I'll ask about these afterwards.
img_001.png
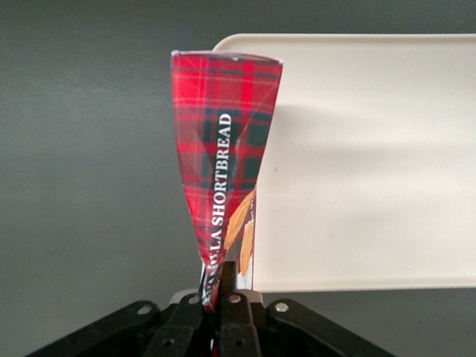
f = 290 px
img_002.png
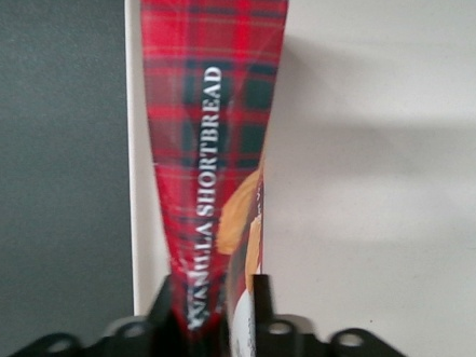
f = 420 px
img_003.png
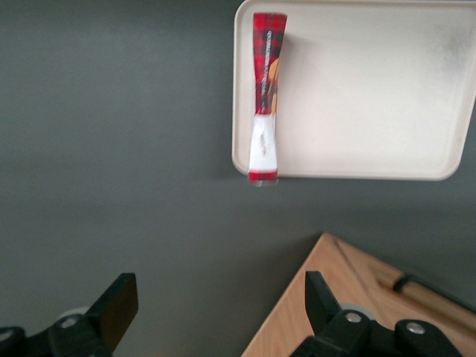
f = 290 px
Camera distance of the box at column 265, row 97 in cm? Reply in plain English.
Close to 36.2 cm.
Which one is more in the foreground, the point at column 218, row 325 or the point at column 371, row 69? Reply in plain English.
The point at column 371, row 69, I think.
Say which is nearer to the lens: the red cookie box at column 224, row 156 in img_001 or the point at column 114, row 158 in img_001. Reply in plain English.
The red cookie box at column 224, row 156 in img_001, by the look of it.
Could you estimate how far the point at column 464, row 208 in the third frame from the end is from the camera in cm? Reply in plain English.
31.6 cm, roughly.
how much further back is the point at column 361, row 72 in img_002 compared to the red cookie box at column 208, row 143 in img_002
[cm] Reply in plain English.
Estimated 10.2 cm.
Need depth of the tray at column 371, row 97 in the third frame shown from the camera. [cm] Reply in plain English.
The tray at column 371, row 97 in the third frame shown sits about 45.9 cm away.
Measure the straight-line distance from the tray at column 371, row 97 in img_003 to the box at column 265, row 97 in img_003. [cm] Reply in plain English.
Approximately 20.4 cm.
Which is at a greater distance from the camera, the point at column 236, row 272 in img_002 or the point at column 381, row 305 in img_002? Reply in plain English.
It would be the point at column 381, row 305 in img_002.
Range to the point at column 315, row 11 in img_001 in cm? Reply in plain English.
27.2 cm, roughly.
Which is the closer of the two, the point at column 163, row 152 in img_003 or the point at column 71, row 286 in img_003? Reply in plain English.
That's the point at column 163, row 152 in img_003.
